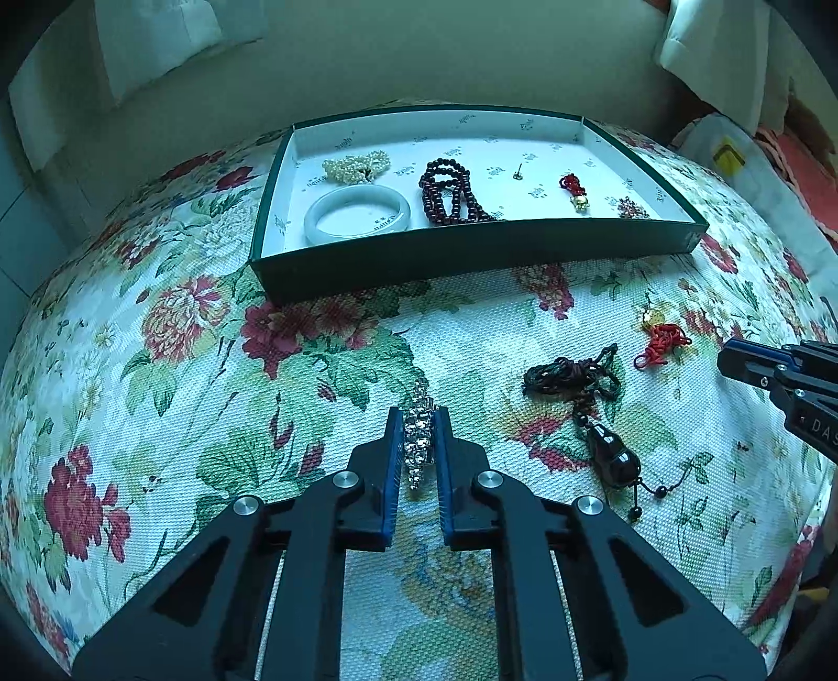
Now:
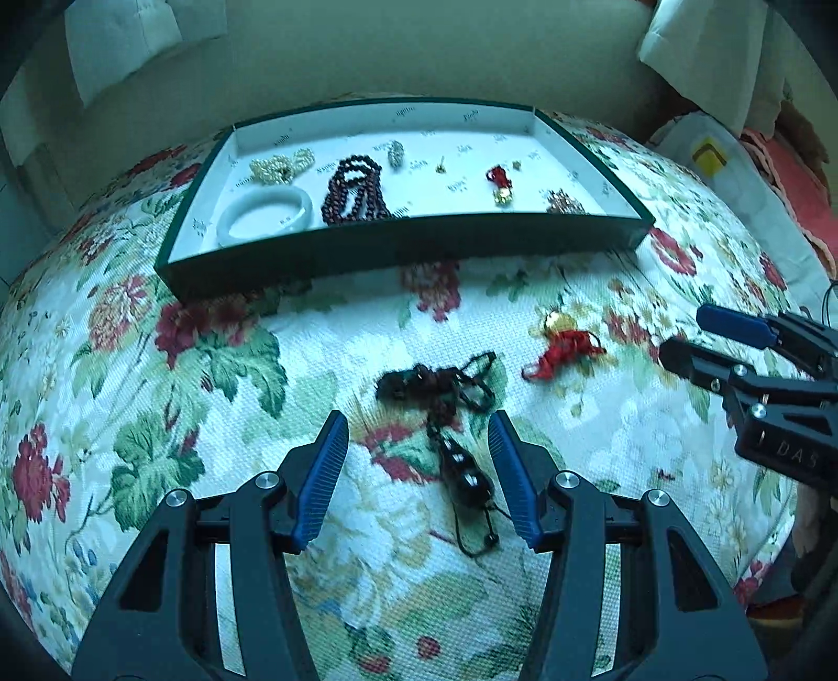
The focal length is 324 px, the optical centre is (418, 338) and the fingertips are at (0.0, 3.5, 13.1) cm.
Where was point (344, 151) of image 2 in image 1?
[416, 155]
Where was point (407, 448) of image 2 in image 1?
[559, 439]
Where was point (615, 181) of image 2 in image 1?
[669, 188]
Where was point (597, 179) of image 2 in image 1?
[651, 186]
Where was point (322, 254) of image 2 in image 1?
[436, 254]
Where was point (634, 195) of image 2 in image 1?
[687, 202]
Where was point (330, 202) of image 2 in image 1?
[429, 203]
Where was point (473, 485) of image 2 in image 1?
[626, 463]
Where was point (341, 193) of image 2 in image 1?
[435, 195]
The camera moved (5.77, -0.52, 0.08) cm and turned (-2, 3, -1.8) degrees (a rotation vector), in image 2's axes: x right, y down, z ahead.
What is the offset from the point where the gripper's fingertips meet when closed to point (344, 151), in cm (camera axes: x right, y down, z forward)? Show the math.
Match in image 1: (416, 155)
Lens distortion: too large to triangulate
Depth by eye ≈ 25.3 cm
Right of the camera ≈ -6.8 cm
Down from the camera ≈ -17.1 cm
From the fingertips = (right, down, depth) - fingertips = (-6.8, -17.1, 25.3) - (0.0, 3.5, 13.1) = (-6.8, -20.6, 12.2) cm
Between the fingers? no
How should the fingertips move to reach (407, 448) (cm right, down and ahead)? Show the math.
Match in image 1: (559, 439)
Lens distortion: too large to triangulate
Depth by eye ≈ 13.0 cm
Right of the camera ≈ -0.4 cm
Down from the camera ≈ 4.6 cm
From the fingertips = (right, down, depth) - fingertips = (-0.4, 4.6, 13.0) - (0.0, 3.5, 13.1) = (-0.4, 1.1, -0.1) cm
Between the fingers? maybe
